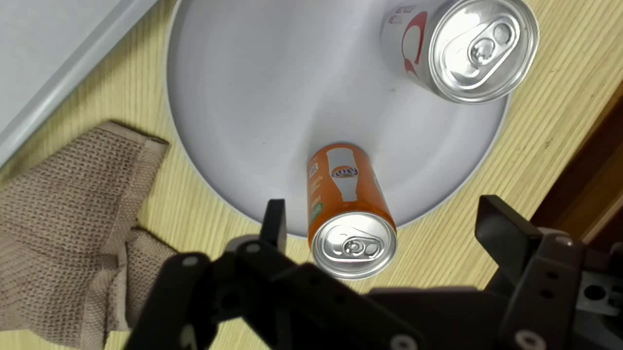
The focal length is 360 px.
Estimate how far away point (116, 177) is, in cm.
29.7
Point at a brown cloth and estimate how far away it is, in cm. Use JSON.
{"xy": [81, 261], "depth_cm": 29.4}
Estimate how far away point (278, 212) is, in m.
0.14
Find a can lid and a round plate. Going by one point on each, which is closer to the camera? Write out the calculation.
Can lid: at (485, 34), depth ≈ 17.2 cm
Round plate: at (284, 88), depth ≈ 28.3 cm
Comparison: 17.2 < 28.3
Closer to the camera: can lid
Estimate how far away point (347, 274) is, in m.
0.23
